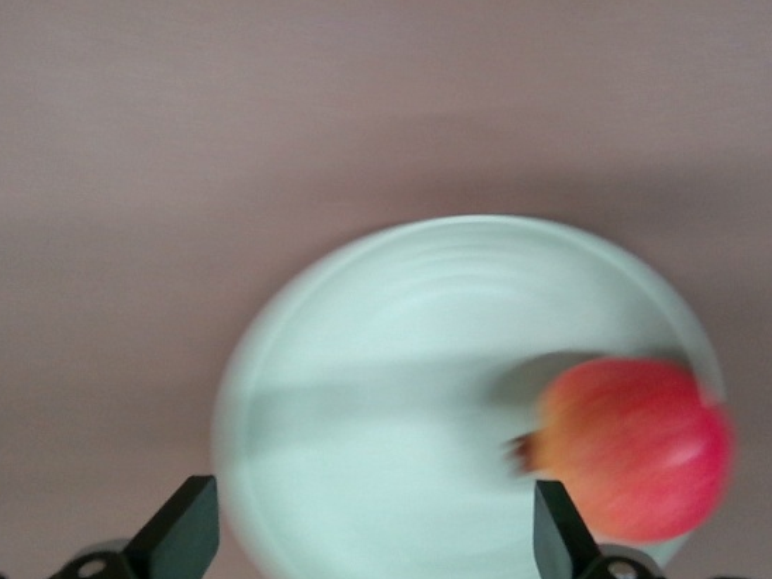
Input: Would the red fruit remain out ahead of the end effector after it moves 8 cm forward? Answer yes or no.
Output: no
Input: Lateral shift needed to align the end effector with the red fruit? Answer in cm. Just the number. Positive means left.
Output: -9.6
